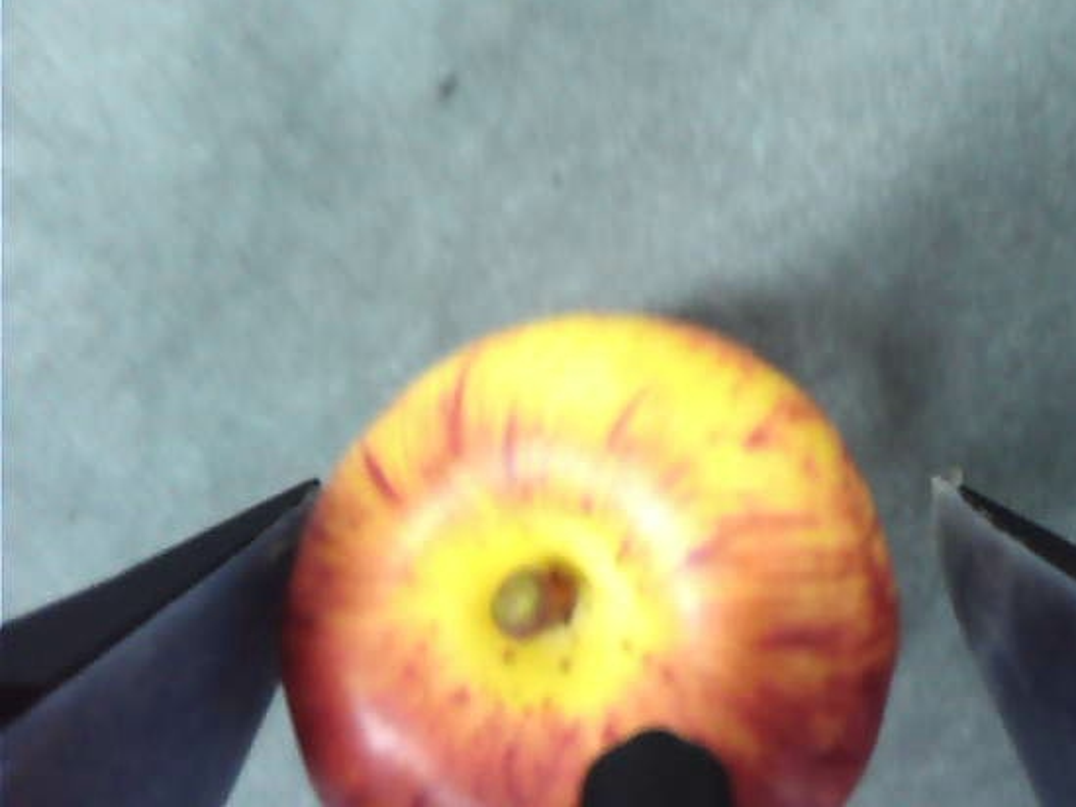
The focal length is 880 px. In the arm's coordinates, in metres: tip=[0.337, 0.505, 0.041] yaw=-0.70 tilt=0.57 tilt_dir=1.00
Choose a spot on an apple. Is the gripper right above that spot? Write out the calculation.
Apple: pixel (590, 561)
Spot straight below the gripper: (642, 504)
Error right in the picture ≈ -0.002 m
Error up in the picture ≈ -0.006 m
Picture right, in the arm's axes = (cos(yaw), sin(yaw)) = (cos(-0.70), sin(-0.70)) = (0.765, -0.644)
Picture up, in the arm's axes = (-sin(yaw), cos(yaw)) = (0.644, 0.765)
Move = error right × picture right + error up × picture up = -0.002 × (0.765, -0.644) + (-0.006) × (0.644, 0.765) = (-0.005, -0.003) m
New position = tip + move = (0.337, 0.505) + (-0.005, -0.003) = (0.332, 0.502) m
Length of the move = √((-0.005)² + (-0.003)²) = 0.006 m
Lined up (within 0.02 m)? 0.006 < 0.02, so yes
